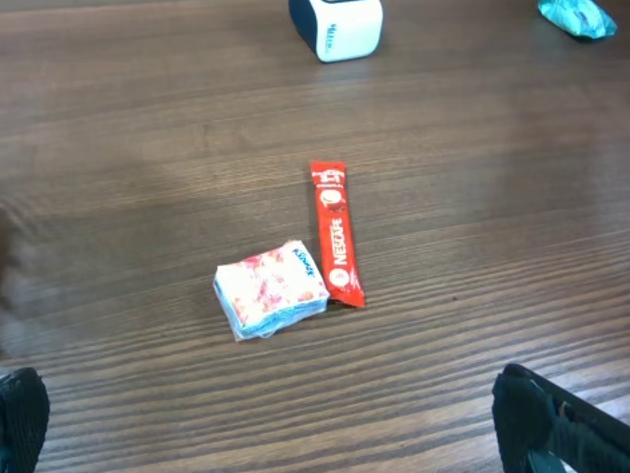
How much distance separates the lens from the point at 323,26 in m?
0.505

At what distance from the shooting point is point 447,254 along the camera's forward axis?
15.05 inches

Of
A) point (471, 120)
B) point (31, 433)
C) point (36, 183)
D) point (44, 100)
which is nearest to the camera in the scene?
point (31, 433)

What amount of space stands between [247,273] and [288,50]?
0.357 metres

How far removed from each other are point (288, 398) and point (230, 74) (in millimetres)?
376

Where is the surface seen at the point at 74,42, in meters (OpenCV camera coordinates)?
(-0.297, -0.239, 0.503)

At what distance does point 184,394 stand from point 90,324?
88 mm

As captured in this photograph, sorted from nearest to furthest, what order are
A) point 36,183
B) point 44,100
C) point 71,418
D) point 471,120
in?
point 71,418
point 36,183
point 44,100
point 471,120

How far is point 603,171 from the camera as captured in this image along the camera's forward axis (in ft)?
1.577

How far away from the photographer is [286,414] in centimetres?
28.0

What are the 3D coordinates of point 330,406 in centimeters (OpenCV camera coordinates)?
(0.9, 11.3, 28.8)

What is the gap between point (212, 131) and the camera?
17.19 inches

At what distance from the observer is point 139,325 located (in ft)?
0.987

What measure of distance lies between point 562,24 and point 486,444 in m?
0.639

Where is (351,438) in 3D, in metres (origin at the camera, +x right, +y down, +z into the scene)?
(0.023, 0.129, 0.278)

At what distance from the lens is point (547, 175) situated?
0.464 metres

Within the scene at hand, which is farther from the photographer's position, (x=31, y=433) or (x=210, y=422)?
(x=210, y=422)

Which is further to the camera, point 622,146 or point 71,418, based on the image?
point 622,146

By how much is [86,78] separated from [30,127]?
0.311 ft

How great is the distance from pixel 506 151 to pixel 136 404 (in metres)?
0.428

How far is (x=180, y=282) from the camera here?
326 millimetres

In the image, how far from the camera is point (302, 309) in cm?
30.7

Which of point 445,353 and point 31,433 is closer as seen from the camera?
point 31,433
